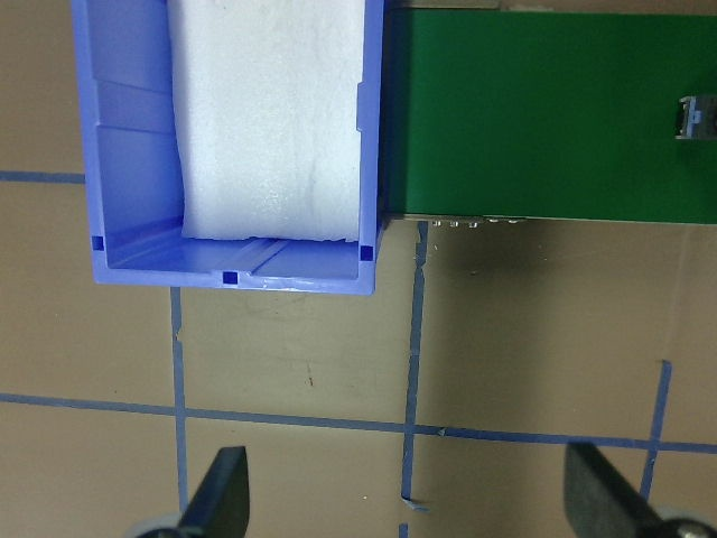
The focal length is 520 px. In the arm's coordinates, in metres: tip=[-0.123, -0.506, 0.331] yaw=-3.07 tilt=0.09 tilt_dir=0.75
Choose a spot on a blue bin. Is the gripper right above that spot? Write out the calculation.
Blue bin: pixel (132, 170)
Spot straight below the gripper: (403, 269)
Gap right in the picture ≈ -0.204 m
Gap up in the picture ≈ 0.097 m
Picture right, in the arm's axes = (cos(yaw), sin(yaw)) = (cos(-3.07), sin(-3.07)) = (-0.997, -0.072)
Picture up, in the arm's axes = (-sin(yaw), cos(yaw)) = (0.072, -0.997)
Move = gap right * picture right + gap up * picture up = -0.204 * (-0.997, -0.072) + 0.097 * (0.072, -0.997) = (0.210, -0.082) m
Target = tip + move = (-0.123, -0.506) + (0.210, -0.082) = (0.087, -0.588) m
Length of the move = sqrt(0.210^2 + (-0.082)^2) = 0.225 m
Lined up (within 0.02 m)? 0.225 >= 0.02, so no
